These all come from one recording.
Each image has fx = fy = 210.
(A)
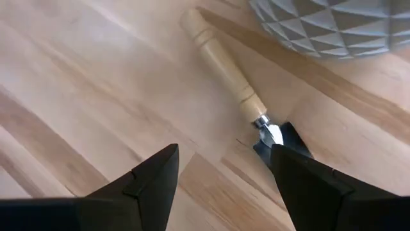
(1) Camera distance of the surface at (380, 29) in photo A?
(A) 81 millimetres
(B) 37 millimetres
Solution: (A)
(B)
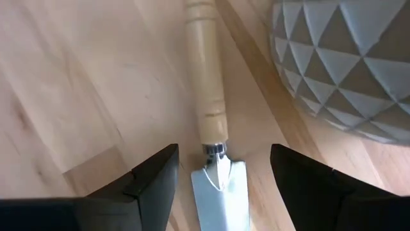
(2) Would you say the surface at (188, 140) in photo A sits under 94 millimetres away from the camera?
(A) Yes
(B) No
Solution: (B)
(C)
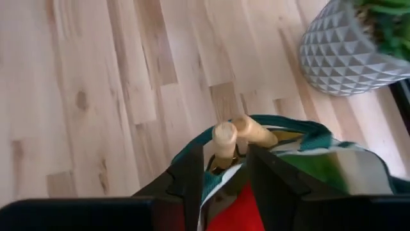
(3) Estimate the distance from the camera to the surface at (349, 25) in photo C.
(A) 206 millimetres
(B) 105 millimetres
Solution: (A)
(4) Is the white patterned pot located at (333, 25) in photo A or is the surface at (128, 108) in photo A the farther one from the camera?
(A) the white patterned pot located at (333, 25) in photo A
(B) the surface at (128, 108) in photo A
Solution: (B)
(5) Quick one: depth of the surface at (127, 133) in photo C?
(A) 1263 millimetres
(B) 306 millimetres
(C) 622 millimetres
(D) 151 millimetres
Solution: (B)
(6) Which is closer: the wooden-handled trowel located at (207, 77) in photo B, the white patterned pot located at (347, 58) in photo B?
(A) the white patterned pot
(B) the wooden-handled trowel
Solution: (A)
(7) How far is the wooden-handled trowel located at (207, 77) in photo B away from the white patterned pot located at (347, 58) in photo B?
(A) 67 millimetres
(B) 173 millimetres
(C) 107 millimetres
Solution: (A)
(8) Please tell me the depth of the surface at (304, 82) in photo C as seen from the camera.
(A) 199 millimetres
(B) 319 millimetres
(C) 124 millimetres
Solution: (B)
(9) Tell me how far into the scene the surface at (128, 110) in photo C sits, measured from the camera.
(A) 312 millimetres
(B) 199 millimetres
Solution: (A)
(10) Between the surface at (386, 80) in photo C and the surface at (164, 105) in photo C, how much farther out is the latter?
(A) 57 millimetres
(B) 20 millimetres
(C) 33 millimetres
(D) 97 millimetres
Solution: (D)
